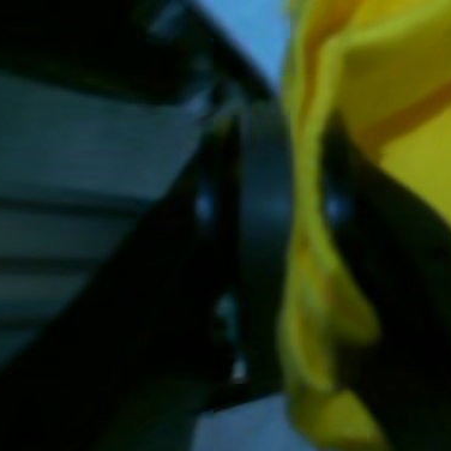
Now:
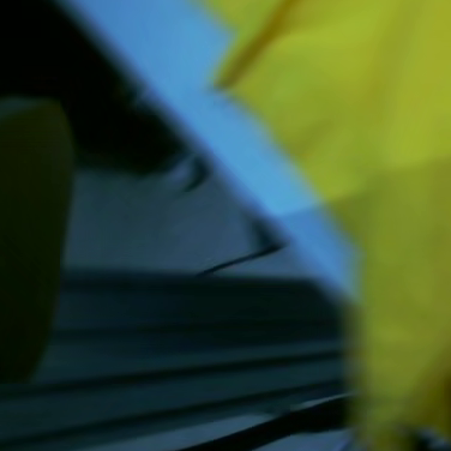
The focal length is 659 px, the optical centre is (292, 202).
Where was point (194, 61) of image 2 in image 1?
out of view
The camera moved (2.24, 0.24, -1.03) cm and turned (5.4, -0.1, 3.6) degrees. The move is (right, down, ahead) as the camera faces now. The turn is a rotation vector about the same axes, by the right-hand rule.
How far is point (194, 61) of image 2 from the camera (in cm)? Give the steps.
In image 1: out of view, so can't triangulate
Depth by eye ≈ 26.1 cm
